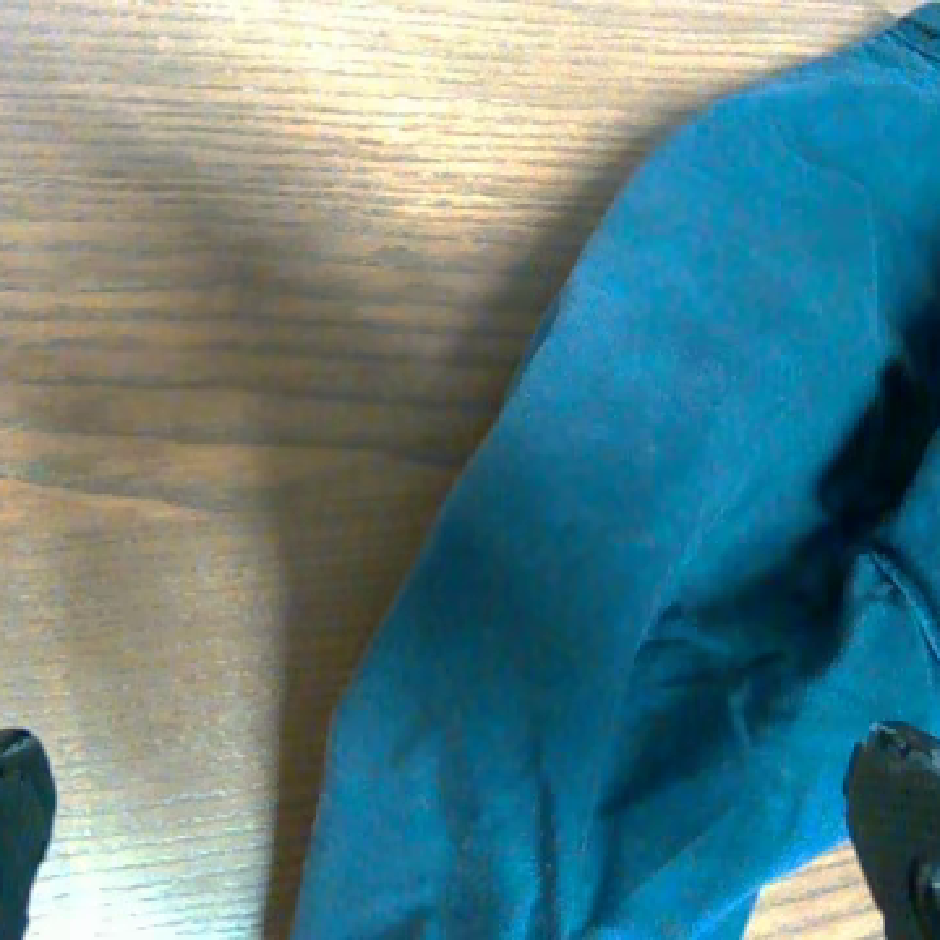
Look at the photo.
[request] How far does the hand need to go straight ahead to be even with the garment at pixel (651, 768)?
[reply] approx. 5.1 centimeters
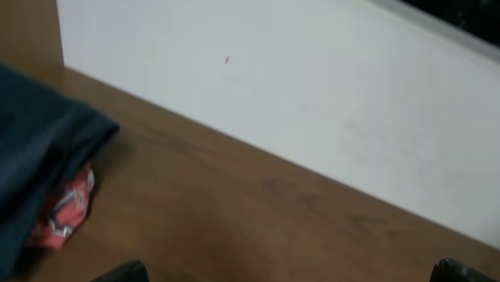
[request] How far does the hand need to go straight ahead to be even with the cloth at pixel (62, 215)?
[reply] approx. 25.8 centimeters
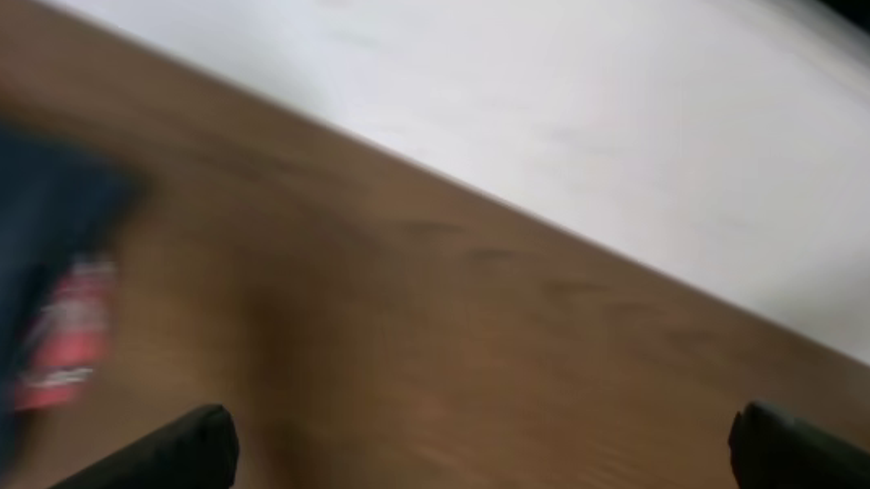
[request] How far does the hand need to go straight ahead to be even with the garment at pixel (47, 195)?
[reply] approx. 24.6 centimeters
